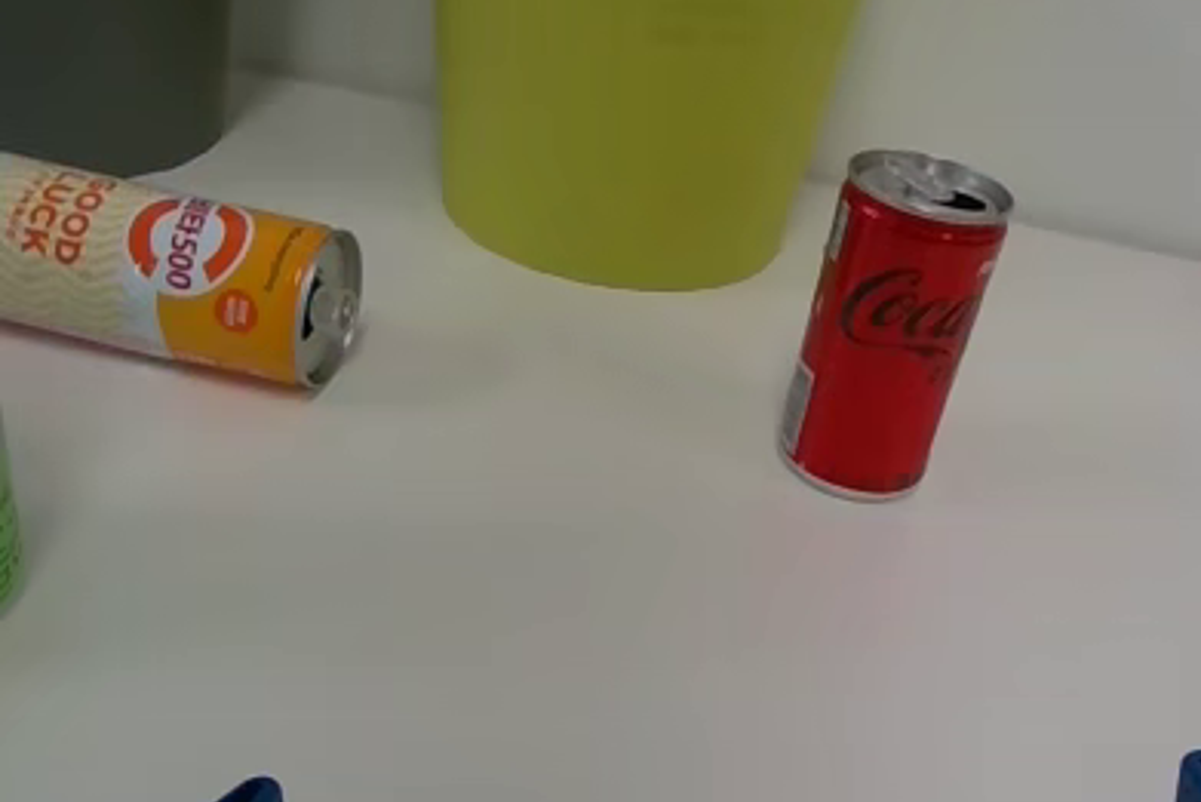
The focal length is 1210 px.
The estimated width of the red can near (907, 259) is 5 cm.
